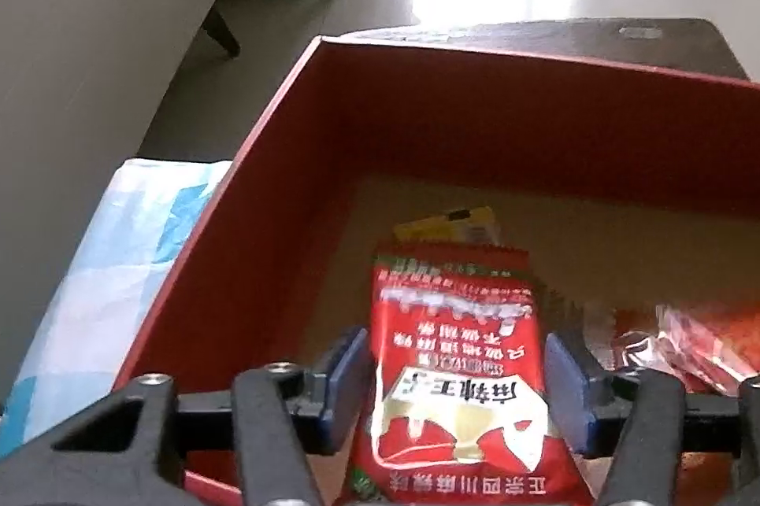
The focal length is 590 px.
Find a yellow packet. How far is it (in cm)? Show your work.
Pixel: (450, 223)
Edge pixels: (396, 225), (499, 225)
Apparent span = 499 - 396 = 103 px
Actual span ~ 4.4 cm
Depth = focal length * actual span / apparent span = 590 * 4.4 / 103 = 25.2 cm
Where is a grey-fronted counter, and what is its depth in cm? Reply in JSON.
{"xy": [20, 13], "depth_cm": 32.3}
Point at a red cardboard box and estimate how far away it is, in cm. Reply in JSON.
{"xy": [611, 131], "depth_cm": 23.6}
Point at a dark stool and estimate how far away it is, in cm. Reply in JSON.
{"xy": [650, 41], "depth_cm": 37.0}
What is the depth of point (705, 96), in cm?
21.6
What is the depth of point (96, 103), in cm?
43.9
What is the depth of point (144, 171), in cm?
28.9
